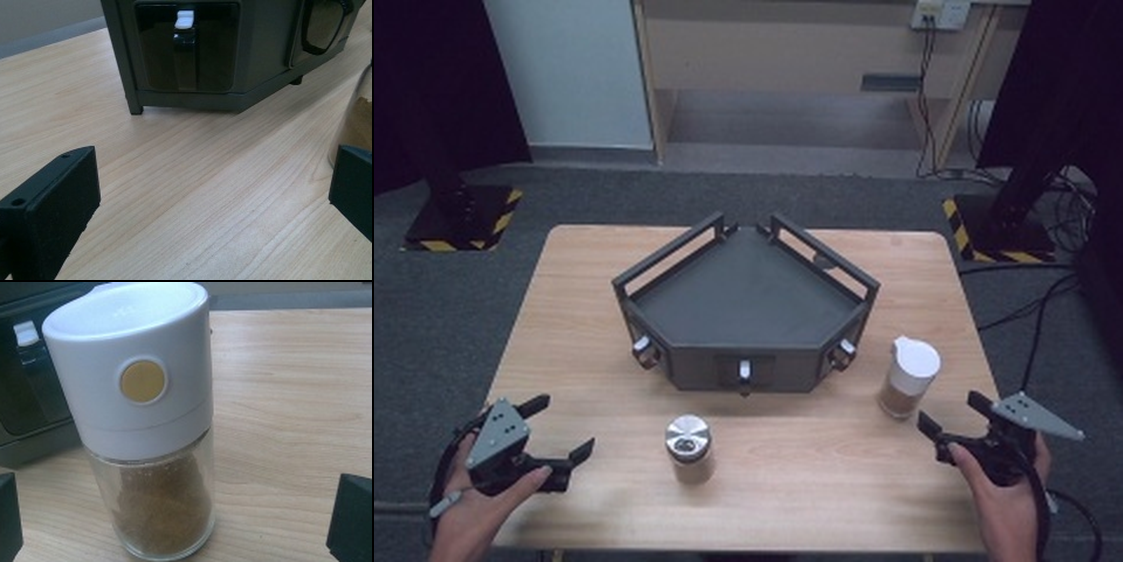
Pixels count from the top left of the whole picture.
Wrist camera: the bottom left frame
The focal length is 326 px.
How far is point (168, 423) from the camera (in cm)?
11.2
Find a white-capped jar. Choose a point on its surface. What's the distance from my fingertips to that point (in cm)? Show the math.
Where the fingertips would meet: at (170, 480), depth ≈ 11.2 cm
White-capped jar: at (149, 423), depth ≈ 11.1 cm
Forward = object depth - fingertip depth = 11.1 - 11.2 = -0.1 cm
Right of the fingertips ≈ -0.7 cm
Down from the fingertips ≈ -1.9 cm
Total distance = √(forward² + right² + down²) = √((-0.1)² + (-0.7)² + (-1.9)²) = 2.0 cm
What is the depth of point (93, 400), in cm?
10.7
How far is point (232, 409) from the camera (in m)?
0.286
